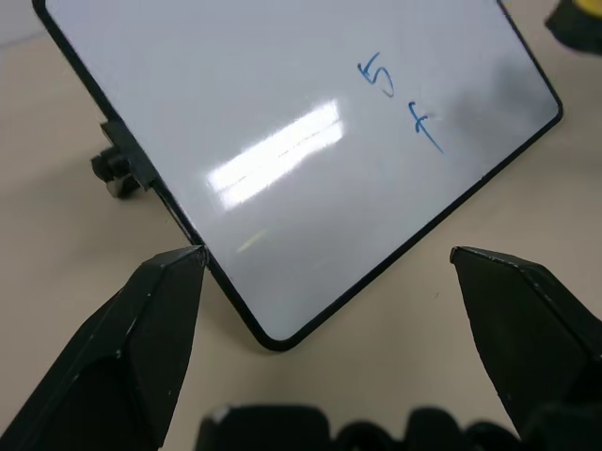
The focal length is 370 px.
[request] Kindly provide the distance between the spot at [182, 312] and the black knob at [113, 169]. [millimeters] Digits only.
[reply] 100
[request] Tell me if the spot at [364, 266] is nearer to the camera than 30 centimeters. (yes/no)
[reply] yes
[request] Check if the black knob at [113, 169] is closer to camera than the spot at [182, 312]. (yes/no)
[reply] no
